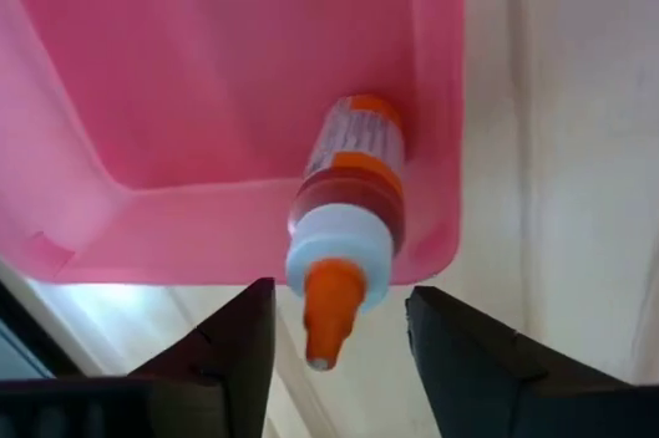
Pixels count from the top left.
Input: Across and up/down, how far is the orange-capped squeeze bottle at column 343, row 213 from where the TCP is pointing?
Options: left 2 millimetres, up 24 millimetres | left 2 millimetres, down 24 millimetres
Output: left 2 millimetres, up 24 millimetres
